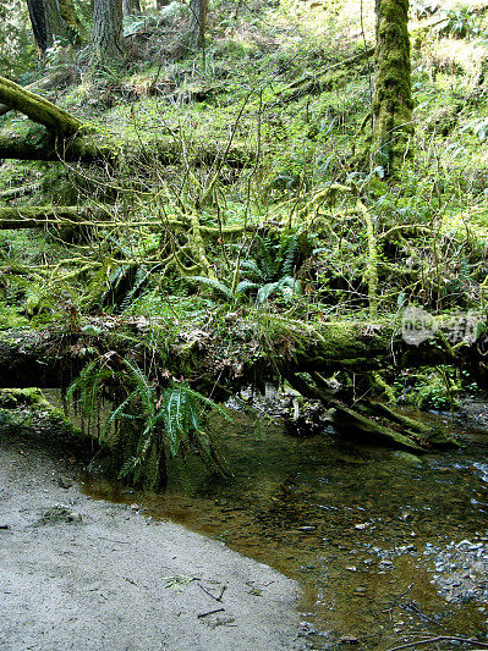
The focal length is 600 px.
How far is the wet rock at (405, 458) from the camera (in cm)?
605.1
